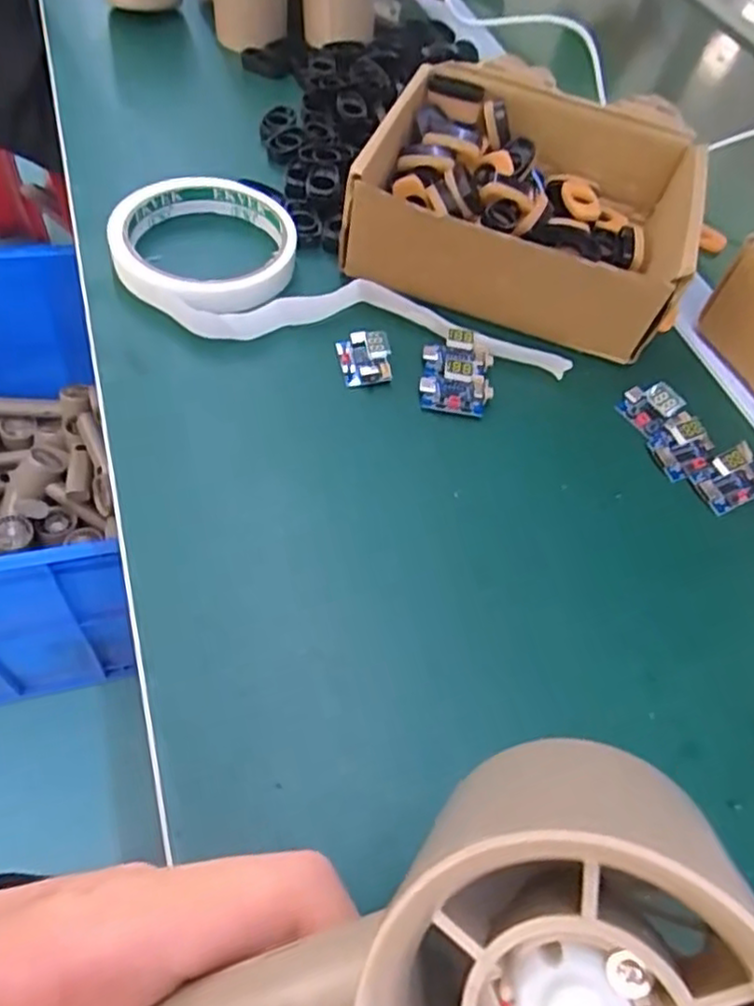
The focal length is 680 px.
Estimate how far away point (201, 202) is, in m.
0.336
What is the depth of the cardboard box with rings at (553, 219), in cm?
37.4
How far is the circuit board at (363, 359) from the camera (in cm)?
32.4
